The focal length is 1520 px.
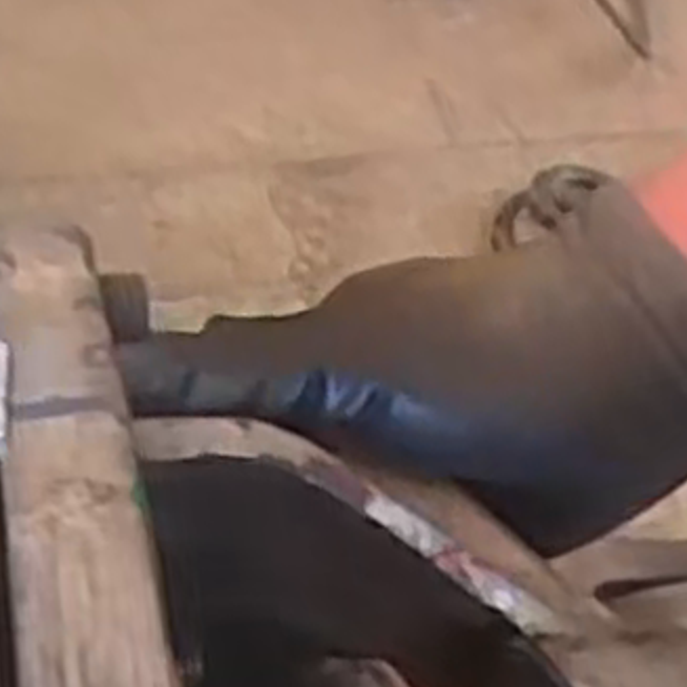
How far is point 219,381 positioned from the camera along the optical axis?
0.36m

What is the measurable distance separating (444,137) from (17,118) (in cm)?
24.6

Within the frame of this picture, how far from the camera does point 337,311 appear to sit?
14.65 inches

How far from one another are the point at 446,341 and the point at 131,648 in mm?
173

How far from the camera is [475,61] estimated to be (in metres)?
0.93

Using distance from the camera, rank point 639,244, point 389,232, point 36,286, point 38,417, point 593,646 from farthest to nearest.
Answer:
point 389,232 → point 639,244 → point 593,646 → point 36,286 → point 38,417

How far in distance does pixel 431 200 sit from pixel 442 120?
0.231 feet

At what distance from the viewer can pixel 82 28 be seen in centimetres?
89.6

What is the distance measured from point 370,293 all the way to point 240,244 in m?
0.43

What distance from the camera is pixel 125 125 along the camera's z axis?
85.2 centimetres

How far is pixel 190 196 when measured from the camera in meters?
0.83

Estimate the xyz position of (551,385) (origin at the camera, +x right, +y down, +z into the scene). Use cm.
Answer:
(4.9, 1.0, 36.5)

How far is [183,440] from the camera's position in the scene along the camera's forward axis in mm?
337

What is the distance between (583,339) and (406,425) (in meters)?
0.05

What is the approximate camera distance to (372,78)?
903 millimetres

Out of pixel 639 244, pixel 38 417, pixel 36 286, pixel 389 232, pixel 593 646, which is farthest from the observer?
pixel 389 232

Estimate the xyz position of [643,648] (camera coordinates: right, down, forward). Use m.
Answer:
(0.064, 0.065, 0.335)

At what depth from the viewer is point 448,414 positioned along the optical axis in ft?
1.20

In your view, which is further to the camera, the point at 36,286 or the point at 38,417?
the point at 36,286

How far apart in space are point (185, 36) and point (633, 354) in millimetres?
595

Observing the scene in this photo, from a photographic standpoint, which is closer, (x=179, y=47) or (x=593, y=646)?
(x=593, y=646)

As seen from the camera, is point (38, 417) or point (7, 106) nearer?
point (38, 417)

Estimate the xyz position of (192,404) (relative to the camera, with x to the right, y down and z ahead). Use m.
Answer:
(-0.035, 0.014, 0.353)
